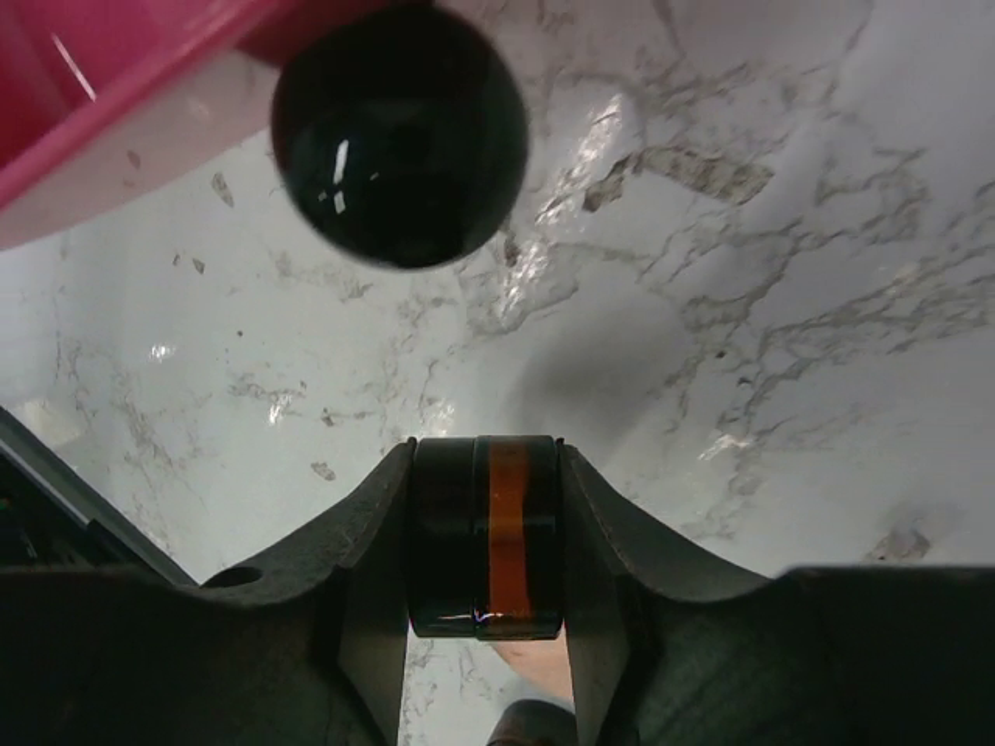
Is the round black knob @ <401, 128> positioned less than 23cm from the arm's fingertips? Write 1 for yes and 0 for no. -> 1
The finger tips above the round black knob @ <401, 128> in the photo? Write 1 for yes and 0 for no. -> 0
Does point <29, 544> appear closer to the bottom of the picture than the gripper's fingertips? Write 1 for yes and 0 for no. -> 1
